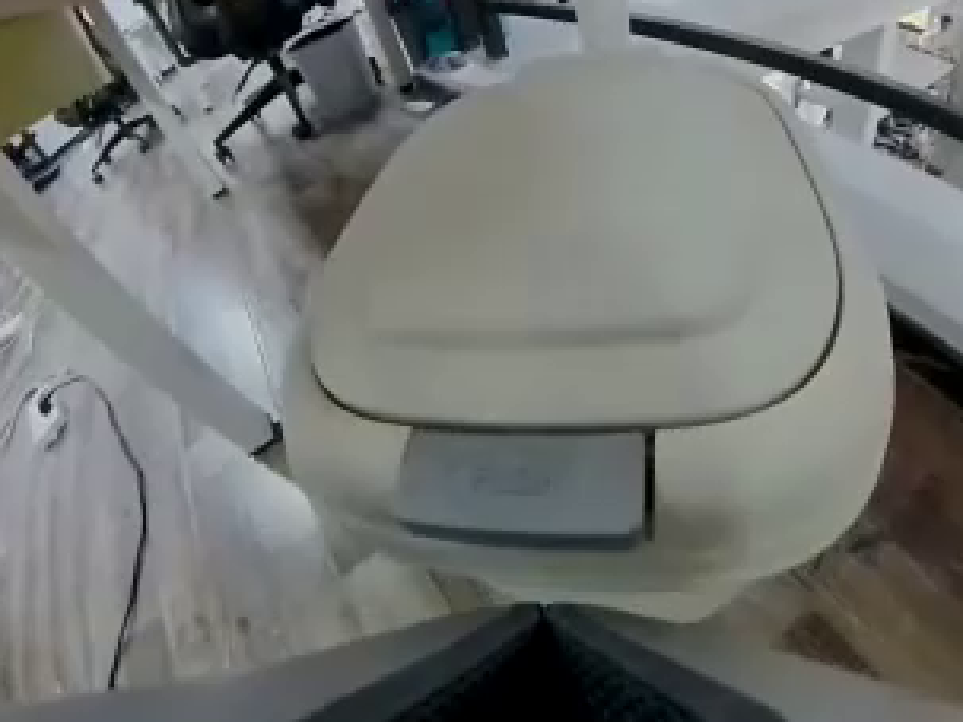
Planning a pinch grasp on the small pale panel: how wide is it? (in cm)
~2.8 cm

